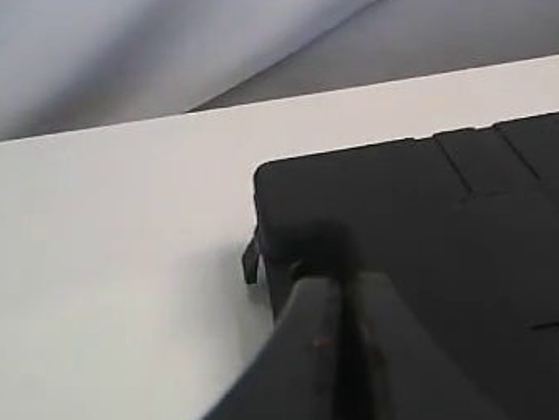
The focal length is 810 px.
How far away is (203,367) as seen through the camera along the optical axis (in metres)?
0.430

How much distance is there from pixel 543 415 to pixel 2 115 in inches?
32.38

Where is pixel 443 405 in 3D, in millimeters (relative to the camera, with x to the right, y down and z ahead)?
(16, 19, 81)

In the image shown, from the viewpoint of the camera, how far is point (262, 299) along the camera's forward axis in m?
0.471

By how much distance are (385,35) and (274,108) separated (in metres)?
0.345

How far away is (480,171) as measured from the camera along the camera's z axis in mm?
441

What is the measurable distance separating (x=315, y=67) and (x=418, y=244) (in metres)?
0.637

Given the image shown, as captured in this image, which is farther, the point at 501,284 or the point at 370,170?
the point at 370,170

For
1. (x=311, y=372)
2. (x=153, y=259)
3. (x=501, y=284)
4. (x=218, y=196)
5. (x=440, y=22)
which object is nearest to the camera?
(x=311, y=372)

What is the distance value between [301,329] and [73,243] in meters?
0.478

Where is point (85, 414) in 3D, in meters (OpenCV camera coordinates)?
(-0.094, 0.099, 0.416)

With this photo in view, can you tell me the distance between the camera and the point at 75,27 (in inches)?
36.49

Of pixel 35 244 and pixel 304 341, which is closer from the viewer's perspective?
pixel 304 341

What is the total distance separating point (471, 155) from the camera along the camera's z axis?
459mm

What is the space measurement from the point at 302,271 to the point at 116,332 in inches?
4.50

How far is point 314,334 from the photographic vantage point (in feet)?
0.318

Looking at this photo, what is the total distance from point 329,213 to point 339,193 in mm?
21

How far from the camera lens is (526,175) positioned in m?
0.432

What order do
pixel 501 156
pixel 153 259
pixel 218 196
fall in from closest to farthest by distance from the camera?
pixel 501 156
pixel 153 259
pixel 218 196

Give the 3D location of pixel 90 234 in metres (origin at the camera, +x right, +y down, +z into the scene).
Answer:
(-0.126, 0.016, 0.561)

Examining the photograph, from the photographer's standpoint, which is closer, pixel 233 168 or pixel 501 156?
pixel 501 156

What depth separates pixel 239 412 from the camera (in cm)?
8.1

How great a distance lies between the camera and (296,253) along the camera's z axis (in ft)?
1.389
